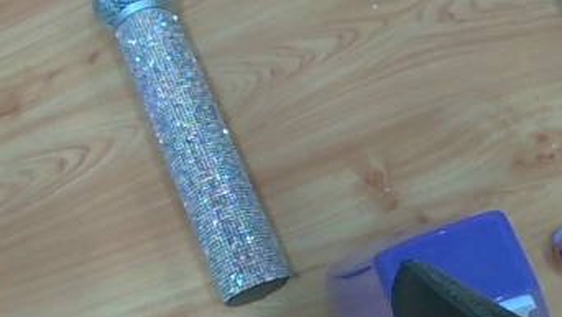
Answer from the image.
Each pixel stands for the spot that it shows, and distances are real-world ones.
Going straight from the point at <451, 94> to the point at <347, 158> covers 0.070 m.
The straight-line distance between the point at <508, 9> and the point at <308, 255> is 0.188 m.
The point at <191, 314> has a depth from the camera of 0.404 m.
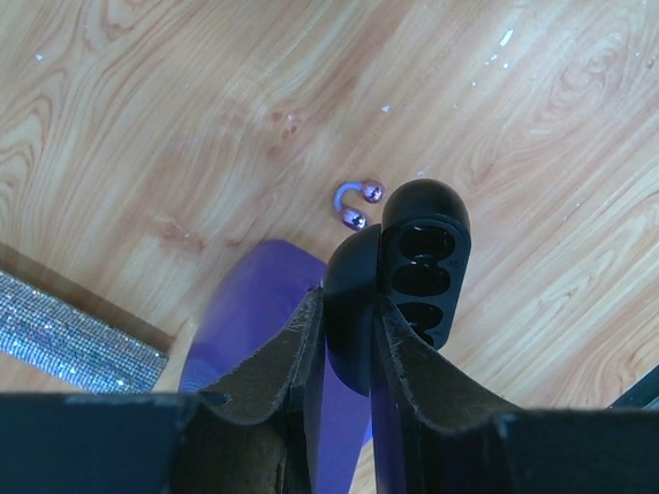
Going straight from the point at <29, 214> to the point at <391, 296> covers 0.251 m.
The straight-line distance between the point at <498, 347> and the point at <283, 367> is 0.251 m.
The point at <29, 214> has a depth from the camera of 0.297 m.
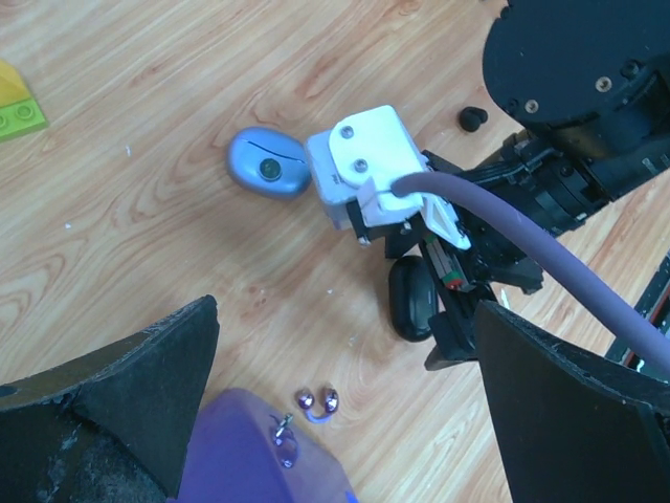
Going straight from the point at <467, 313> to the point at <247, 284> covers 0.171 m.
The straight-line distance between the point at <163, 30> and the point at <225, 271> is 0.184 m.
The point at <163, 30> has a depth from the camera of 0.337 m.
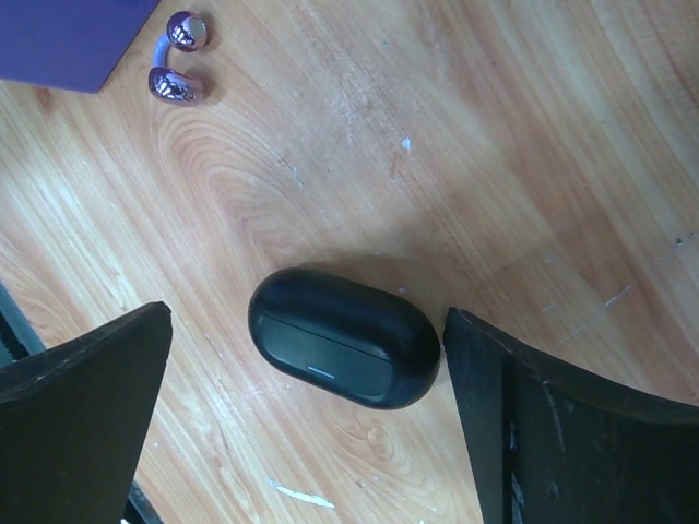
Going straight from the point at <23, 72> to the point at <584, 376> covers 0.185 m.
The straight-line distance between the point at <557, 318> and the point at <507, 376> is 0.050 m.
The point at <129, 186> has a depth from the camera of 0.190 m.
